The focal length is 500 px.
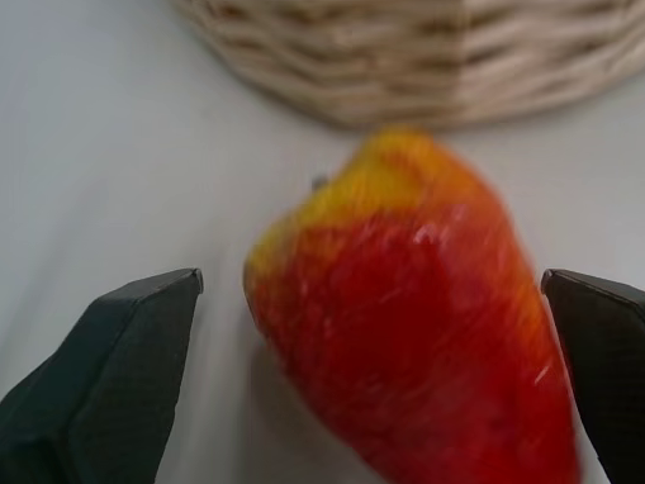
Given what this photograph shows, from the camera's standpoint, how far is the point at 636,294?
7.7 centimetres

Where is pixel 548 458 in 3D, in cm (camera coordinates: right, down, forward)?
(3.7, 3.6, 7.9)

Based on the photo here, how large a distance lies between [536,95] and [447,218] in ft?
0.218

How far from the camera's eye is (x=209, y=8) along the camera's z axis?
13.4 cm

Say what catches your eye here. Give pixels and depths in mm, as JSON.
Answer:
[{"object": "fruit", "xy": [428, 355], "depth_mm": 72}]

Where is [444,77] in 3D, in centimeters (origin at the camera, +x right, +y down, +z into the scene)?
(2.8, -3.7, 11.3)

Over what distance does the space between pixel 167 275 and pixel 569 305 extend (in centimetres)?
7.7

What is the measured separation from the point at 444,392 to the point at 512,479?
0.021 m

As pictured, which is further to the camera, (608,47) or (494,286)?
(608,47)

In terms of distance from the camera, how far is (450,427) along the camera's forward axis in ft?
0.245

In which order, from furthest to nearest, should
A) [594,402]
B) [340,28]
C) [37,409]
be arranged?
[340,28], [594,402], [37,409]

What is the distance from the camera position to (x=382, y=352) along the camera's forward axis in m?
0.075

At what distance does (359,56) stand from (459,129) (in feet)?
0.135

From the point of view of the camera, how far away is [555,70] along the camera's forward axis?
117 millimetres

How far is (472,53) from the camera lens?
10.7 centimetres

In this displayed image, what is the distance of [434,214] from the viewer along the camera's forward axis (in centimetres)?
7.7

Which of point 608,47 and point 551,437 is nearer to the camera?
point 551,437

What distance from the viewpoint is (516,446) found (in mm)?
78
